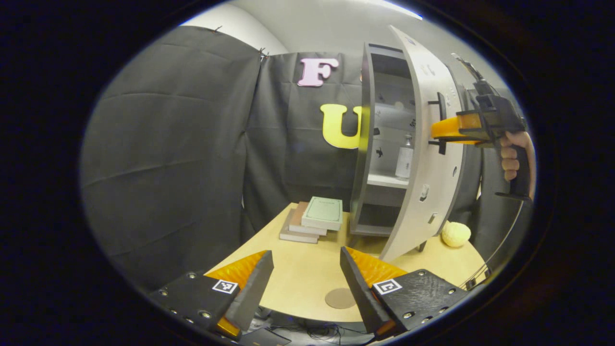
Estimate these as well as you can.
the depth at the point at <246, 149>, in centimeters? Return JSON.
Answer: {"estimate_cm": 102.2}
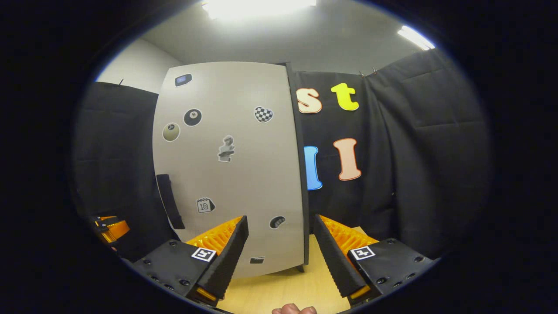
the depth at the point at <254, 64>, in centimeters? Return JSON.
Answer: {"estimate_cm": 30.1}
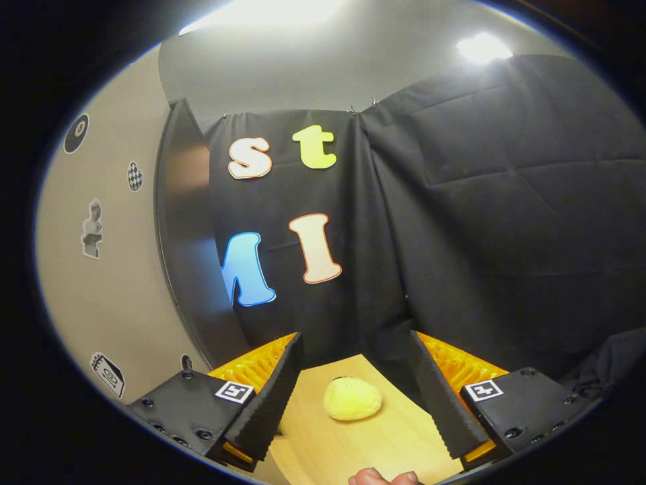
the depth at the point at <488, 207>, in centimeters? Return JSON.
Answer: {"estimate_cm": 50.1}
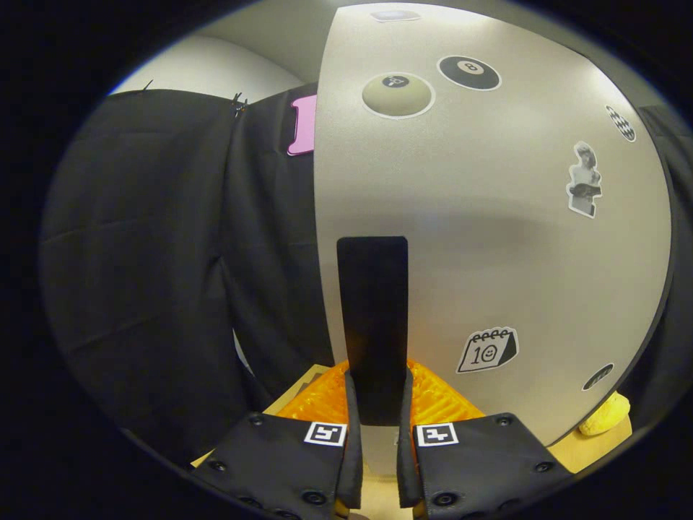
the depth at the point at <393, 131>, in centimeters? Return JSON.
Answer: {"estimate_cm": 10.9}
